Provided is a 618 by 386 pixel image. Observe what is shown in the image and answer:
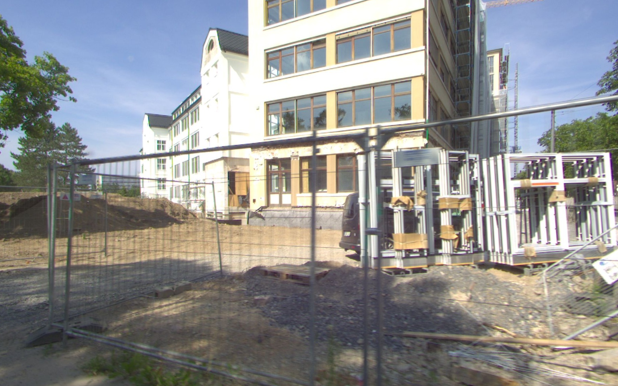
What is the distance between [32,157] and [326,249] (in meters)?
76.7

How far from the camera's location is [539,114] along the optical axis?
1925 millimetres

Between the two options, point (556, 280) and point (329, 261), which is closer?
point (556, 280)

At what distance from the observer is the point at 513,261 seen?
7.40 m

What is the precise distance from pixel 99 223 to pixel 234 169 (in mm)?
21036

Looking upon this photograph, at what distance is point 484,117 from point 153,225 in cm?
2065

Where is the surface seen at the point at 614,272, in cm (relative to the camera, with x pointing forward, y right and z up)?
(500, 434, -108)

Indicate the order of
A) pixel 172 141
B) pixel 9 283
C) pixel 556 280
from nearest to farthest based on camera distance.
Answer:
pixel 556 280 → pixel 9 283 → pixel 172 141

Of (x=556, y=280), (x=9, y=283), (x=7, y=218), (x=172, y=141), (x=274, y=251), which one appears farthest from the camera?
(x=172, y=141)

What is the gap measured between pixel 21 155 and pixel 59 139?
25.7ft

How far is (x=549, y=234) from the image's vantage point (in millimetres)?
7973

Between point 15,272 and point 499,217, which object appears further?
point 15,272

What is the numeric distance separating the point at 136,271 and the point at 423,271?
21.8 feet

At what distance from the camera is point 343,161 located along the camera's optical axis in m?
26.3

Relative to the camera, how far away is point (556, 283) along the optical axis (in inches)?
253

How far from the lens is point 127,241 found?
13.3 meters

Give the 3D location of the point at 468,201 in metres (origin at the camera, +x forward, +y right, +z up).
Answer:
(7.41, 3.33, -0.16)

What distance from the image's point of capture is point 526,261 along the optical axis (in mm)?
7434

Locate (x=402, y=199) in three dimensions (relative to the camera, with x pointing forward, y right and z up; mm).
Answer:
(6938, 1824, -129)

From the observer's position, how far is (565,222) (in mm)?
7676

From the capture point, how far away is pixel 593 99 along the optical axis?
179 cm

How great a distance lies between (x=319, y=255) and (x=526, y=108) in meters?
9.00

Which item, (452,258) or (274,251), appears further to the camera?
(274,251)
